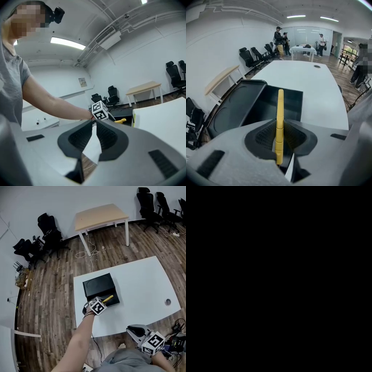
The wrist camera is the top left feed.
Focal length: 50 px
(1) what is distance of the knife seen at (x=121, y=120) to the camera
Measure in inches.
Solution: 11.6in.
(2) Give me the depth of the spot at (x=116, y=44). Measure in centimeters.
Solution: 183.5cm.
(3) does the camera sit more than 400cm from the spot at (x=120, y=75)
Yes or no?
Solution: No.
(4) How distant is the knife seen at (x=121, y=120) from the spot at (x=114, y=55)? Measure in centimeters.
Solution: 264.3cm.
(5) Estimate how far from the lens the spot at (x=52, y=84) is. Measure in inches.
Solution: 75.4in.
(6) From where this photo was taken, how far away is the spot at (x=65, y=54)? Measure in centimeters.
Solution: 199.4cm.
